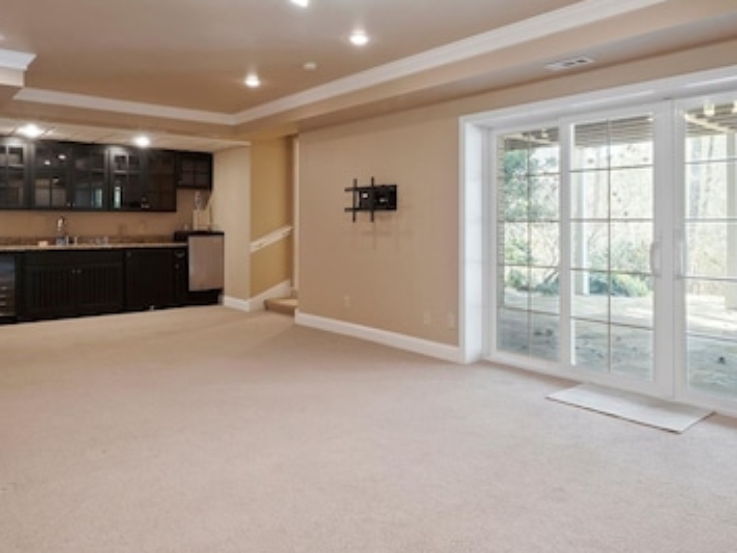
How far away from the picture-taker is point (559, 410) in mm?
4035

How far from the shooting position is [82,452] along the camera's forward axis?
3.50 metres

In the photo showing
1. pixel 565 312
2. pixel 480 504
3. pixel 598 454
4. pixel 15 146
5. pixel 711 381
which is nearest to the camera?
pixel 480 504

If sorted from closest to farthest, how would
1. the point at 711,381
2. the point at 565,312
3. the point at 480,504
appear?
the point at 480,504
the point at 711,381
the point at 565,312

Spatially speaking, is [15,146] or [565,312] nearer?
[565,312]

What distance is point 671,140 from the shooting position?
13.0 feet

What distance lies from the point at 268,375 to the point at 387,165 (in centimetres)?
237

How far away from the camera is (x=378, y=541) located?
98.5 inches

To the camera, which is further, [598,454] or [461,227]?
[461,227]

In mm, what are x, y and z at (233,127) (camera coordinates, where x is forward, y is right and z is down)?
(7493, -1652, -1862)

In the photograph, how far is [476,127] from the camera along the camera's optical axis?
526cm

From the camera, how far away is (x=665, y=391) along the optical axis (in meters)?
4.15

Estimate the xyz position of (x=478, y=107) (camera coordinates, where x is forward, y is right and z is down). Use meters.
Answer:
(5.06, 0.96, -1.47)

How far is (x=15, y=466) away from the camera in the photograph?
3327mm

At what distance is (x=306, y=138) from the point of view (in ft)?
23.4

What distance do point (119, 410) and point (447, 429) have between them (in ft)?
7.16

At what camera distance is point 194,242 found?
903 cm

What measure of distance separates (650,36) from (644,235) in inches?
56.4

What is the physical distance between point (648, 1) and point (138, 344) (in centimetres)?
551

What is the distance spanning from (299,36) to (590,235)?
2669 millimetres

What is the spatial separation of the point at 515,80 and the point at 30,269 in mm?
6310

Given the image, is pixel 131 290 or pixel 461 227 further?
pixel 131 290

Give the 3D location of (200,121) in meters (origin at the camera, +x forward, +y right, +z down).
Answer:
(7.28, -2.00, -1.88)
